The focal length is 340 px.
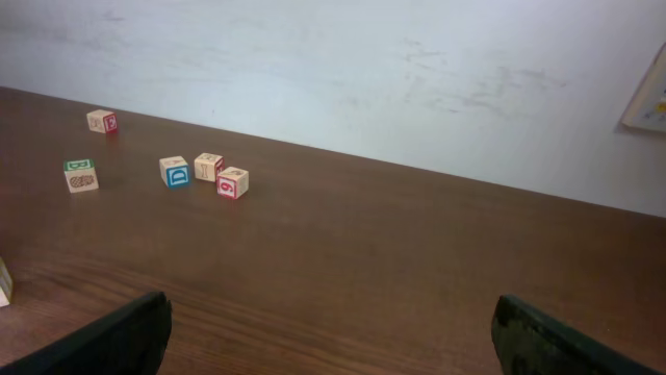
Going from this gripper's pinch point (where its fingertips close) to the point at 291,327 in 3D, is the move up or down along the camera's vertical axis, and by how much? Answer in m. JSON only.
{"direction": "down", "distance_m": 0.088}

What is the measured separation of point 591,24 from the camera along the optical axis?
0.477m

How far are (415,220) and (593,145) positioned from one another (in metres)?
0.346

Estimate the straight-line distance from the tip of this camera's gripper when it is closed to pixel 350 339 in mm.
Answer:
219

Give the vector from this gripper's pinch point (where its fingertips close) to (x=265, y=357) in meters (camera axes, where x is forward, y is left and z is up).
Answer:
(0.170, 0.050, -0.100)

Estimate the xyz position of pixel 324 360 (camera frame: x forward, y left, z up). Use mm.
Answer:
(270, 5, -140)

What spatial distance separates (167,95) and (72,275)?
0.445m

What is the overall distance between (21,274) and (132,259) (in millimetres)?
88

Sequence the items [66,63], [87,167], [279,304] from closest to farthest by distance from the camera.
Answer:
1. [279,304]
2. [87,167]
3. [66,63]

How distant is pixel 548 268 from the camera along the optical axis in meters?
0.416

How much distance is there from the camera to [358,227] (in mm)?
439

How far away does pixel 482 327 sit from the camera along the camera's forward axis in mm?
320

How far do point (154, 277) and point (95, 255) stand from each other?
0.232 ft

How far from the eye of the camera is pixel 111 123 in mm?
591

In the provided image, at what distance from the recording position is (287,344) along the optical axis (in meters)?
0.278

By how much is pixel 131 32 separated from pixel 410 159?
1.849 feet

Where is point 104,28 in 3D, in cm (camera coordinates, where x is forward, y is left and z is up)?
(62.1, 41.9, 29.3)

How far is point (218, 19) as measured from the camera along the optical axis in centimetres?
57.5

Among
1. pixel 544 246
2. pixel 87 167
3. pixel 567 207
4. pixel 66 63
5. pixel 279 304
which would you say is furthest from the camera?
pixel 66 63

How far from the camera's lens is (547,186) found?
1.970 ft

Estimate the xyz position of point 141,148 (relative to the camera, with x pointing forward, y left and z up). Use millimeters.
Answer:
(550, 310, 62)

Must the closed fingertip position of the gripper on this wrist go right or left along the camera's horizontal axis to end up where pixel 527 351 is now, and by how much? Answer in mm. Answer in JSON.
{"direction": "right", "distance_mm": 47}

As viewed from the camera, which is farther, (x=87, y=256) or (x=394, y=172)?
(x=394, y=172)

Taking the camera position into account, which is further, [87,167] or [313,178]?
[313,178]

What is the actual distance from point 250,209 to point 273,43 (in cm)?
30.7

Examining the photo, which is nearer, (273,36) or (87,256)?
(87,256)

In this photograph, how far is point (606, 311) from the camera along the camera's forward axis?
0.362 metres
